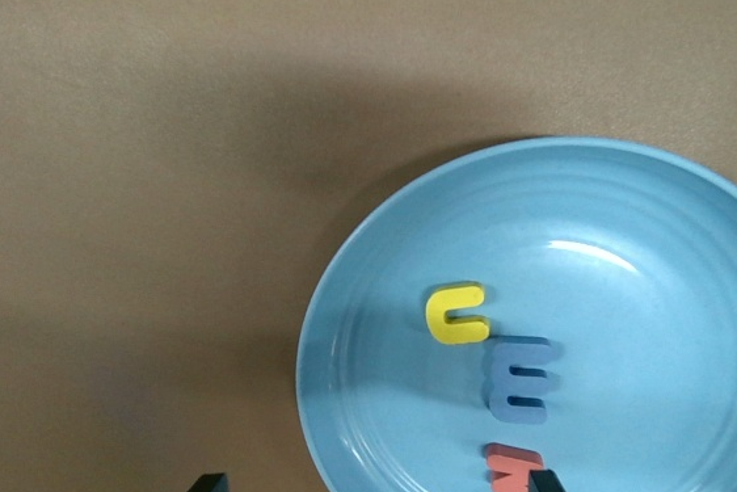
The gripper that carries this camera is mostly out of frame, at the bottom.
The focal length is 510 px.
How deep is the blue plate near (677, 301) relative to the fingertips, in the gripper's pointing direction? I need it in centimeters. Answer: It's 3.7 cm.
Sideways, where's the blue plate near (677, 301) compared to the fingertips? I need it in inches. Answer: Approximately 4.5 in right.
